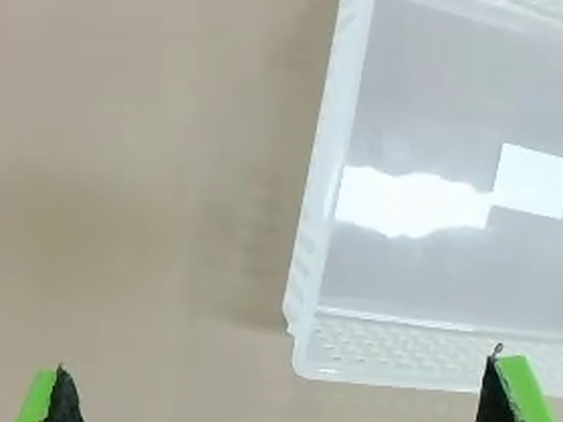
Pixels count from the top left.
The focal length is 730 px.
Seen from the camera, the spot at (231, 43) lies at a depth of 14.1 inches.
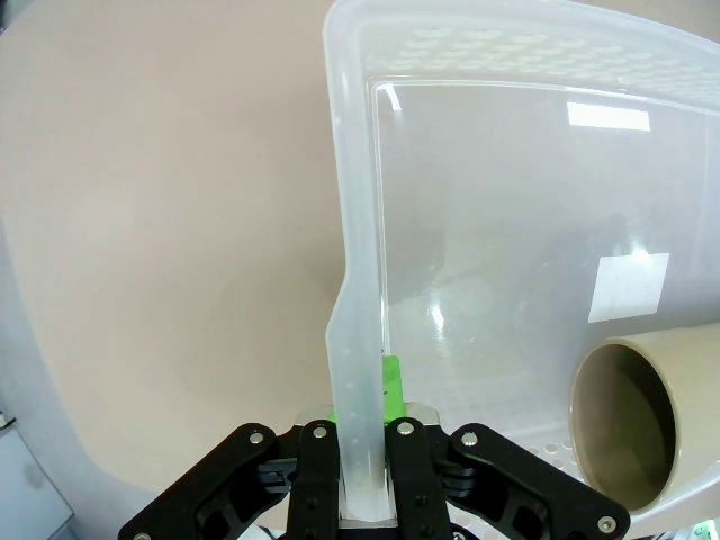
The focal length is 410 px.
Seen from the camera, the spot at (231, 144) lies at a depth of 9.8 inches.
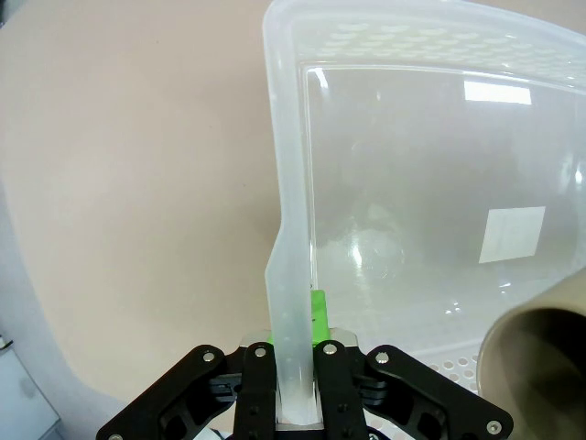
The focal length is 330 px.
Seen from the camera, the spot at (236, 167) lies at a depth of 10.0 inches.
